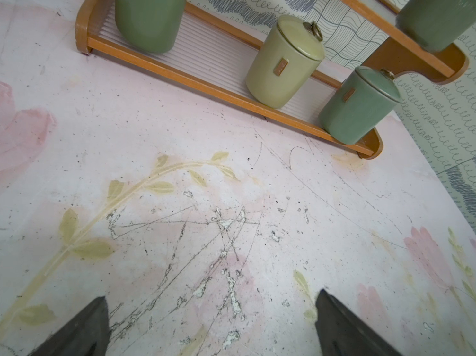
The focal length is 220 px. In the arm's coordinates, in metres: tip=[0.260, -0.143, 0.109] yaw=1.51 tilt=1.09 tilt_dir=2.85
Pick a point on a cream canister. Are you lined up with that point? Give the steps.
Cream canister: pixel (280, 66)
Spot straight below the gripper: (165, 321)
Error right in the picture ≈ 0.100 m
Error up in the picture ≈ 0.270 m
Picture right, in the arm's axes = (cos(yaw), sin(yaw)) = (cos(1.51), sin(1.51)) = (0.061, 0.998)
Picture up, in the arm's axes = (-sin(yaw), cos(yaw)) = (-0.998, 0.061)
Move = error right * picture right + error up * picture up = 0.100 * (0.061, 0.998) + 0.270 * (-0.998, 0.061) = (-0.263, 0.116) m
Target = tip + move = (0.260, -0.143) + (-0.263, 0.116) = (-0.003, -0.027) m
Distance to move = sqrt((-0.263)^2 + 0.116^2) = 0.287 m
Lined up (within 0.02 m)? 0.287 >= 0.02, so no
